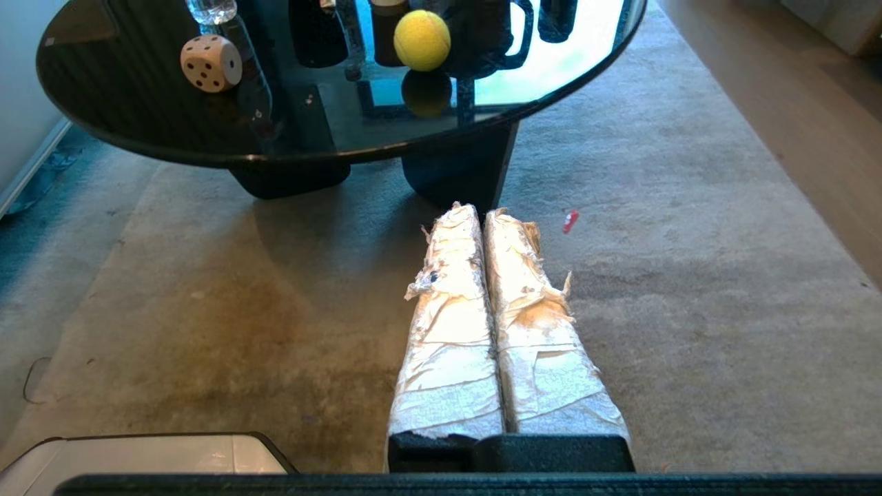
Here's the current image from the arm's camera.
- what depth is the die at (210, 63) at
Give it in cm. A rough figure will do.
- It's roughly 51 cm from the lens.
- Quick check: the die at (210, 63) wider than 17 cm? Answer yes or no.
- No.
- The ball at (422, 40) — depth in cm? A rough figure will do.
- Looks like 50 cm.
